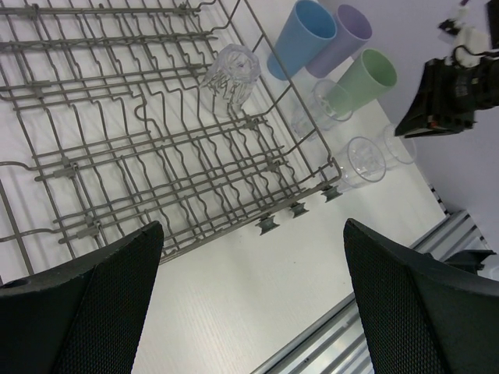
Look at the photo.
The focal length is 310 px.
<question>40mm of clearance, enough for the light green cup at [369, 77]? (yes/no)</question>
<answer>no</answer>
